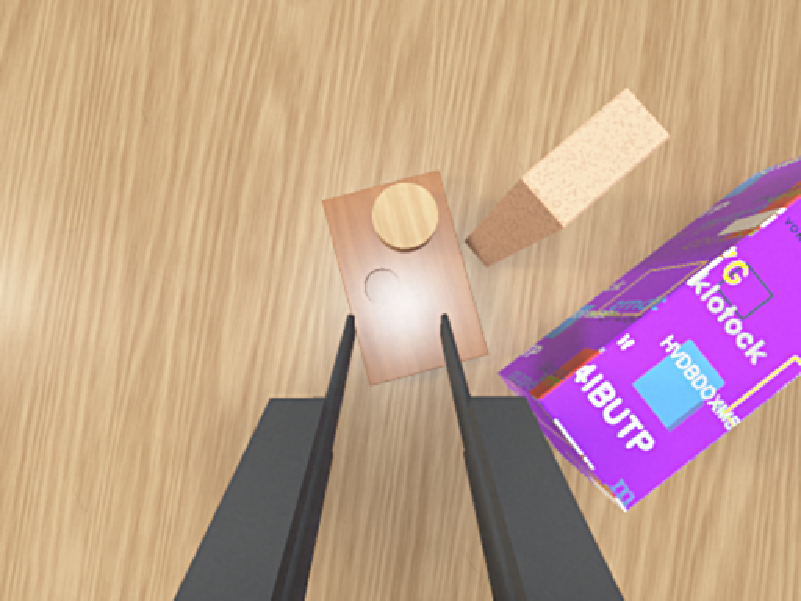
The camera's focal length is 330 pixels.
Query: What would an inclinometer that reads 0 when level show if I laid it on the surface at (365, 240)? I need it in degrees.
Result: 0
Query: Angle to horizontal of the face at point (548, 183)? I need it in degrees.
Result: 0
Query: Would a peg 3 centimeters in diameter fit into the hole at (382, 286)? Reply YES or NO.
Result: NO
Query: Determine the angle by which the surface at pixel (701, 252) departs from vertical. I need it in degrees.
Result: 0
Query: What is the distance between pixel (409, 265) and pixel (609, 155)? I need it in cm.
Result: 9
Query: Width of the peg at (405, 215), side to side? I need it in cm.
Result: 3
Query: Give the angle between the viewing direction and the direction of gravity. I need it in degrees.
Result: 2
